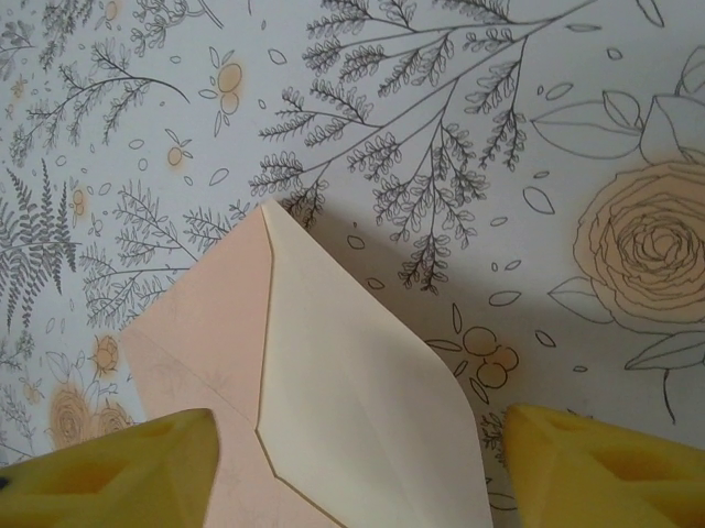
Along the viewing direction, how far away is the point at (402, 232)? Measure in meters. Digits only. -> 0.134
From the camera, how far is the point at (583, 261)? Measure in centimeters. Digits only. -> 11.0
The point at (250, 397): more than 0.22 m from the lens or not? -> no
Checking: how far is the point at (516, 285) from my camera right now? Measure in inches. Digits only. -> 4.6
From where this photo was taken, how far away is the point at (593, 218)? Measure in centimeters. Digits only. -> 10.9
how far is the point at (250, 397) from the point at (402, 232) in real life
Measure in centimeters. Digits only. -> 8.9
